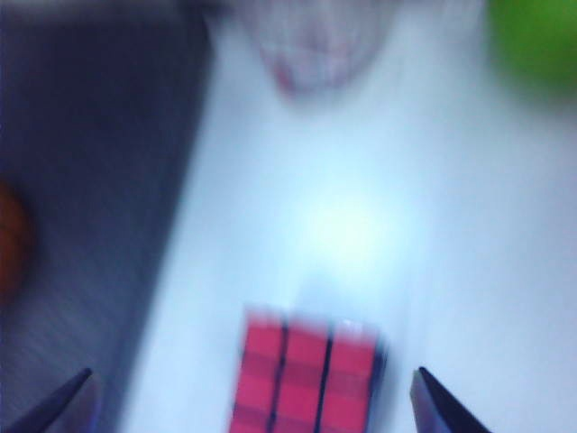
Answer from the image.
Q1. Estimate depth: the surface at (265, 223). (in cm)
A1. About 25.9 centimeters

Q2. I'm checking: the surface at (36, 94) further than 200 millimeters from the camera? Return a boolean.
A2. True

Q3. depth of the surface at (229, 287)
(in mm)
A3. About 253 millimeters

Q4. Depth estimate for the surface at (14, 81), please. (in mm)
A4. About 320 millimeters

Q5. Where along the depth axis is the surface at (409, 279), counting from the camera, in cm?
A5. About 22.8 centimeters

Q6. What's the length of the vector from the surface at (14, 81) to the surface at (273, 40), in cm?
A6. About 20.8 centimeters

